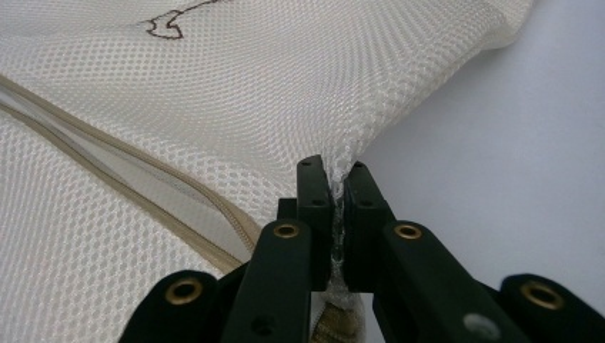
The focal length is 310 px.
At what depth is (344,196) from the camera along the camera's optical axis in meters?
0.088

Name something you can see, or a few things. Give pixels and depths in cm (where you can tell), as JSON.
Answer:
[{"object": "mesh", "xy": [214, 92]}, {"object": "open zipper", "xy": [107, 165], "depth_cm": 16.4}]

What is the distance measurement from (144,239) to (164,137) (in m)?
0.053

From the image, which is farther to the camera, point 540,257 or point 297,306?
point 540,257

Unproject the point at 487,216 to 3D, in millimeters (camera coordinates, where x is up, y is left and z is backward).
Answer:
(-24, -96, -161)

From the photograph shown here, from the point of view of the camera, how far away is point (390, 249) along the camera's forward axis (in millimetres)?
65

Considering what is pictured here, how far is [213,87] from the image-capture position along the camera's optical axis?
0.195 m

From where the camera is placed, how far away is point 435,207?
16.7 cm

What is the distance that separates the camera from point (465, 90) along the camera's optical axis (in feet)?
0.685

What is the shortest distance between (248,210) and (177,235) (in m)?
0.041

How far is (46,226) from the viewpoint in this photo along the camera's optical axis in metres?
0.152

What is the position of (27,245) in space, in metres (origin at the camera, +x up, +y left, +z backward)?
(-0.036, 0.134, -0.151)

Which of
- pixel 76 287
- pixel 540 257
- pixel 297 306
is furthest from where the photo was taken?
pixel 540 257

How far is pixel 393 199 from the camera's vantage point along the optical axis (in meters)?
0.172

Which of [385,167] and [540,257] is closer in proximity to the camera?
[540,257]

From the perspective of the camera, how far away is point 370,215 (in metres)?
0.075

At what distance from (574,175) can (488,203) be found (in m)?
0.051

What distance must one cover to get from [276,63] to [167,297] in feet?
0.552
